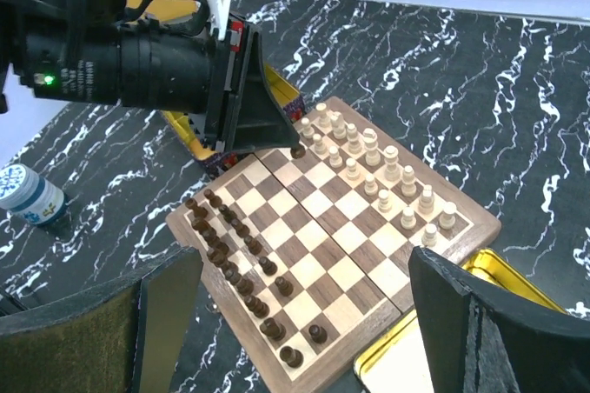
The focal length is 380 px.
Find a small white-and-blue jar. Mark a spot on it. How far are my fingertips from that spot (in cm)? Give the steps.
Where the fingertips would meet: at (302, 255), depth ~ 14.9 cm
Small white-and-blue jar: at (27, 195), depth ~ 51.8 cm
Ahead = object depth - fingertip depth = 51.8 - 14.9 = 36.9 cm
Right of the fingertips ~ -40.3 cm
Down from the fingertips ~ -4.0 cm
Straight-line distance = sqrt(ahead**2 + right**2 + down**2) = sqrt(36.9**2 + (-40.3)**2 + (-4.0)**2) = 54.8 cm
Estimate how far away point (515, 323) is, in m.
0.073
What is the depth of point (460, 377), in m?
0.096
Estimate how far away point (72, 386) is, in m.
0.073
